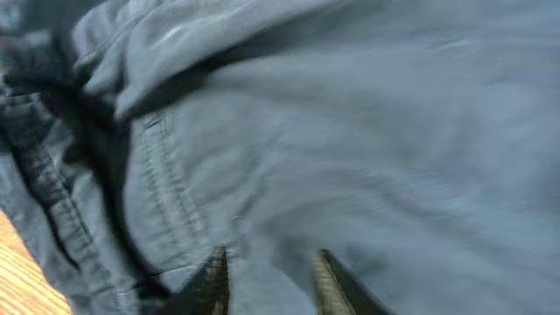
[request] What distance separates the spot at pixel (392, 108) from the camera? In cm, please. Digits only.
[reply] 12.0
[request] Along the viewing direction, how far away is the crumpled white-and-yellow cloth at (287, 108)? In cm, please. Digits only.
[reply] can't see any crumpled white-and-yellow cloth
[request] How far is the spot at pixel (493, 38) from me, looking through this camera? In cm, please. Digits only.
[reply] 10.4
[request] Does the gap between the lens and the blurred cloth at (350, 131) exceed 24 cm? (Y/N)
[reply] N
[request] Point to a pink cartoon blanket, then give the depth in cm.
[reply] not in the image
